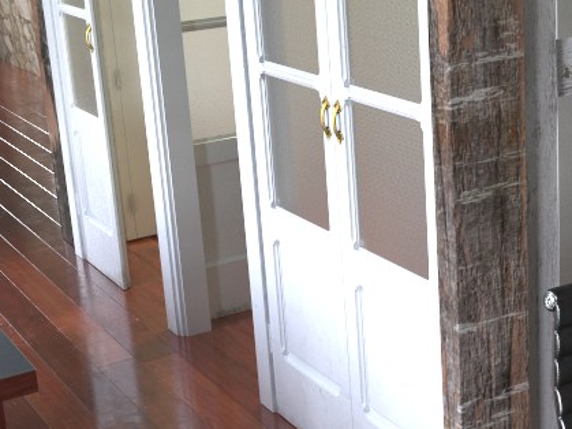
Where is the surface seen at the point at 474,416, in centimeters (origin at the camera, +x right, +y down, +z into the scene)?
(39, 41, 246)

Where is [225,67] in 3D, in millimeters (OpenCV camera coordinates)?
(-226, -560, 4645)

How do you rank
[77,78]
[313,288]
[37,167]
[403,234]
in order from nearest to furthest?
[403,234], [313,288], [77,78], [37,167]

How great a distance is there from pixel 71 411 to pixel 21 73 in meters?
6.91

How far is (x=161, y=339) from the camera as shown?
4706 mm

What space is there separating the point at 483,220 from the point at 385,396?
1108mm

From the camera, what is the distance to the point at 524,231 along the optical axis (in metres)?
2.41

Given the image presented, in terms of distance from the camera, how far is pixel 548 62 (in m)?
2.38

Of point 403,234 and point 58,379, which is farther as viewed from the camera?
point 58,379

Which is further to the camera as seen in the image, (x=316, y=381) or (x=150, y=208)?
(x=150, y=208)

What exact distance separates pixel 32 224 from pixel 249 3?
119 inches

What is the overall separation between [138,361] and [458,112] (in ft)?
8.31

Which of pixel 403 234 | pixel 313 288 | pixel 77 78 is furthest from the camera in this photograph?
pixel 77 78

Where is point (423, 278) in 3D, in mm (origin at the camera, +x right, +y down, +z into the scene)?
(348, 160, 3031)

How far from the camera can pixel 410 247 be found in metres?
3.06

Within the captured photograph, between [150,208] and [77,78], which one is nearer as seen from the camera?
[77,78]

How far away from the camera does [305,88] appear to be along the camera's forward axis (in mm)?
3405

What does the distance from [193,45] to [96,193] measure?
1.08 metres

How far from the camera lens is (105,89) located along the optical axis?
16.5 ft

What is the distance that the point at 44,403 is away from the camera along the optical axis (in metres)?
4.25

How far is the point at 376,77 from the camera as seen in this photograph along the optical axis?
304 cm

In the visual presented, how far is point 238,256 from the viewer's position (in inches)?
191

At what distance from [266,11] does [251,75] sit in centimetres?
23
